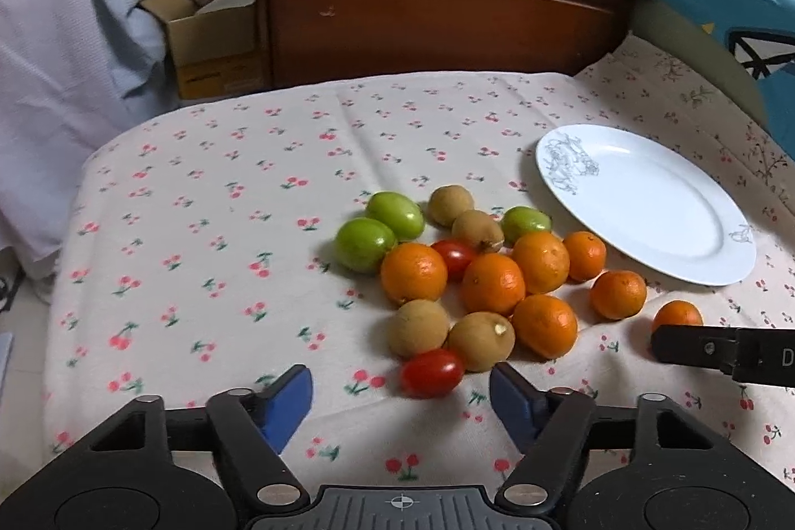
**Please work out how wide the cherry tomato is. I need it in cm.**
3 centimeters

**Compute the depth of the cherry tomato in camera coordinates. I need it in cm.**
17 centimeters

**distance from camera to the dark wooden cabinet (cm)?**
39 centimeters

